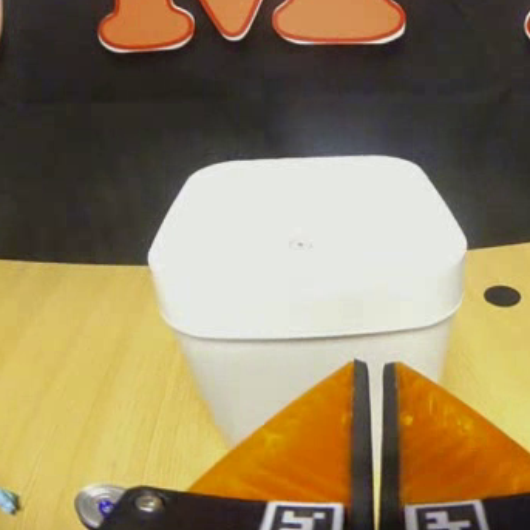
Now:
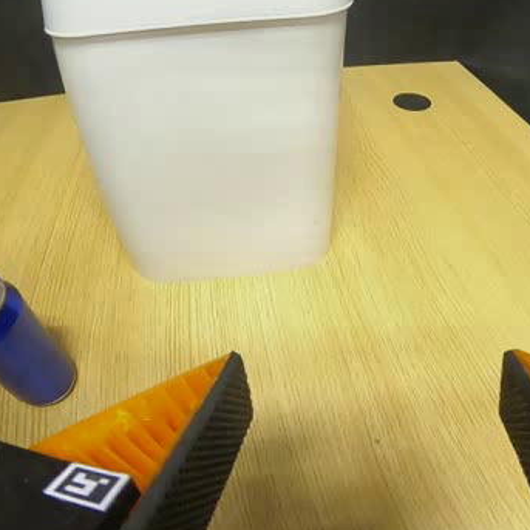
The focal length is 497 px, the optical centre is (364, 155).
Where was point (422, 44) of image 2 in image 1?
[513, 226]
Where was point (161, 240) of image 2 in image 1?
hidden
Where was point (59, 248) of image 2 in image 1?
[162, 441]
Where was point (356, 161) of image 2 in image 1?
[449, 366]
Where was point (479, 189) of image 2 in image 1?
out of view
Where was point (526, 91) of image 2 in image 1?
out of view
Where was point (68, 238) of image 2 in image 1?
[171, 432]
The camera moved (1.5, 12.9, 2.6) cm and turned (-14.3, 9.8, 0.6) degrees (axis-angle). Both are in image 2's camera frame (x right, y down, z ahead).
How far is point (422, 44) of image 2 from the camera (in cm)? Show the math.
Same point in image 1: (513, 226)
Lens distortion: too large to triangulate
Estimated depth ≈ 74.5 cm
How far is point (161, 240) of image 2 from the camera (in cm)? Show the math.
Same point in image 1: hidden, so can't triangulate
Estimated depth ≈ 34.2 cm
